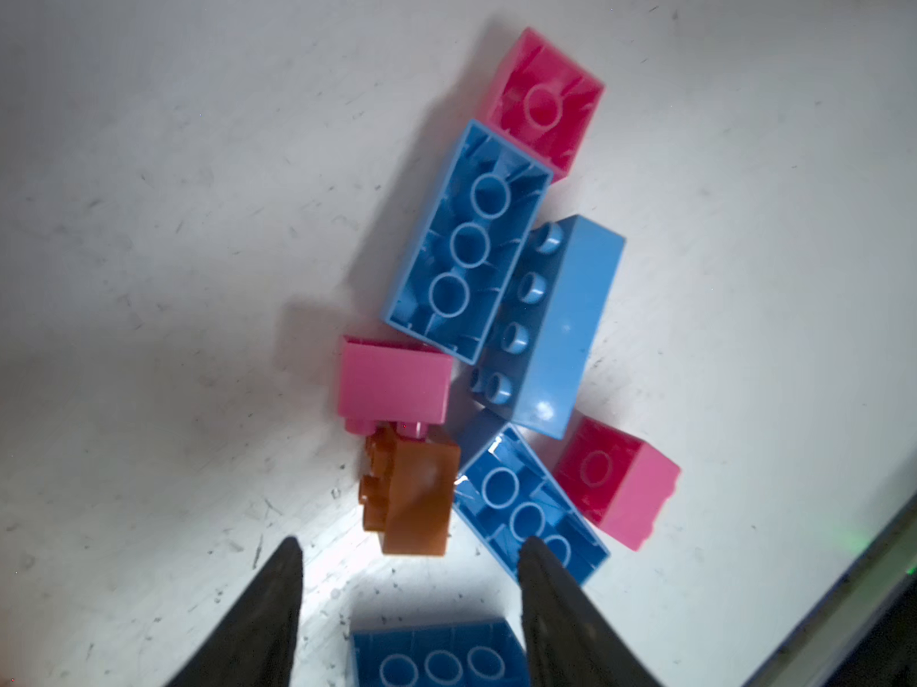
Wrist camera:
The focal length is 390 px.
Fingertips to the pink lego at 615,476, what's the distance?
Options: 2 in | 3 in
3 in

would 0.71 in of forward travel leave the gripper short of the blue brick at 512,504
Options: No | Yes
Yes

Vertical offset of the blue lego at 527,378 w.r.t. gripper axis, gripper frame.
Options: 1 in down | 1 in up
1 in up

From the wrist camera, does the blue brick at 512,504 show up left or right of the gripper?
Options: right | left
right

left or right of the jaws: the blue lego at 527,378
Options: left | right
right

